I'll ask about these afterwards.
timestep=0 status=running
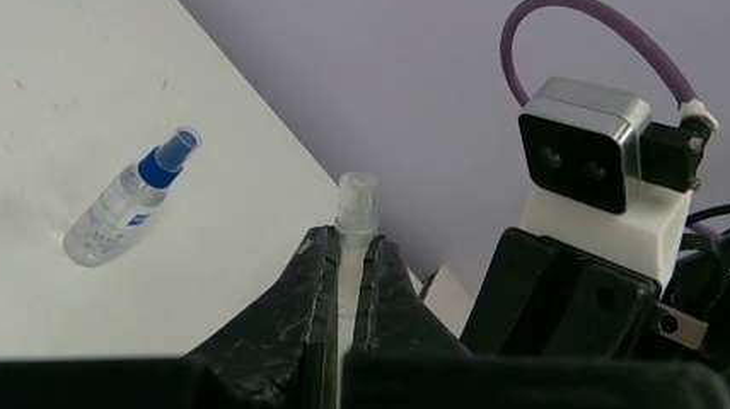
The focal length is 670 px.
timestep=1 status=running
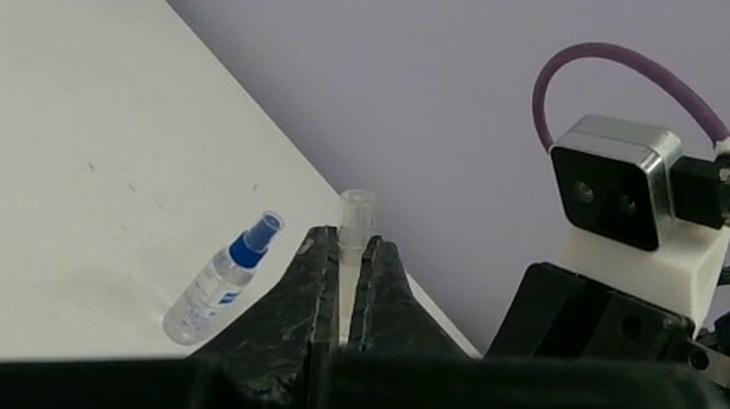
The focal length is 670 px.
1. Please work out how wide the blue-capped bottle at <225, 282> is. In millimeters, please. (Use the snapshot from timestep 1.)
About 31 mm
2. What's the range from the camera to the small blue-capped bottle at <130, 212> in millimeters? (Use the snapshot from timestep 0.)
About 422 mm
